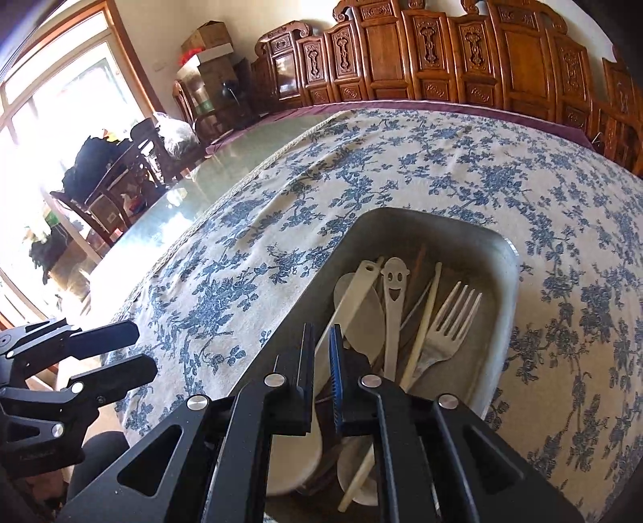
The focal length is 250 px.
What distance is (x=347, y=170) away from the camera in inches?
13.65

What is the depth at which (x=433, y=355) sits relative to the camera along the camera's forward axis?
0.15 metres

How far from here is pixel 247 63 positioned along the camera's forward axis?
1.33 m

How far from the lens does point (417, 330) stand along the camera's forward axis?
0.16 metres

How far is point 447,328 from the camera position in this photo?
0.515ft

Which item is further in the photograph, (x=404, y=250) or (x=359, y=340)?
(x=404, y=250)

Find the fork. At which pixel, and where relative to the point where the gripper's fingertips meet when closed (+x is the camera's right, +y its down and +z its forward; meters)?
(444, 326), offset (0.087, 0.002, 0.028)

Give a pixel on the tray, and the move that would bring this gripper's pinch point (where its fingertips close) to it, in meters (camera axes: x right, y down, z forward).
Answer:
(504, 257), offset (0.123, -0.046, 0.003)

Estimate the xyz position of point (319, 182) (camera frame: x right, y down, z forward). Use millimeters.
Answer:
(-1, -128, 344)

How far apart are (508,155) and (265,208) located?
0.39 meters

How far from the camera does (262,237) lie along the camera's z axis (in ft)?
0.98

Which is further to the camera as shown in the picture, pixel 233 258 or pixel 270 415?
pixel 233 258

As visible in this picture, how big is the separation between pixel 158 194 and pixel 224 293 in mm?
1060

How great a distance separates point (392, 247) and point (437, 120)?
41.3cm

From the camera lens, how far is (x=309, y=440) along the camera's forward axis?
0.354ft

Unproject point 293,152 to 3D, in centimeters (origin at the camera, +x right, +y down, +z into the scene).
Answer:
(-5.4, -24.4, 46.4)

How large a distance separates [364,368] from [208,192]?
50.4 centimetres

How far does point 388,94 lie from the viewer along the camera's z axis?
0.99 metres

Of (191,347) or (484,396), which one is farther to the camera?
(191,347)
